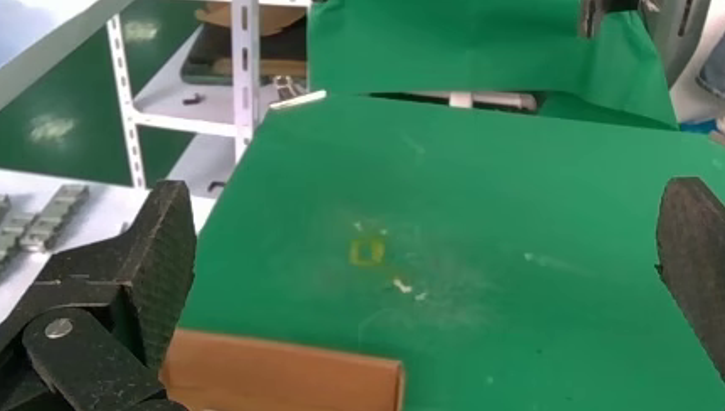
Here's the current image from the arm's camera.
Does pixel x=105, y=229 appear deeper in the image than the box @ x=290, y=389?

Yes.

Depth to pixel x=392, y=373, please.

Around 53.0 centimeters.

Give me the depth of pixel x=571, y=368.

Around 60.1 centimeters.

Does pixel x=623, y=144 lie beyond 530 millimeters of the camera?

Yes.

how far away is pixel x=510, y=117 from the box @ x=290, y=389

Around 48.8 centimeters.

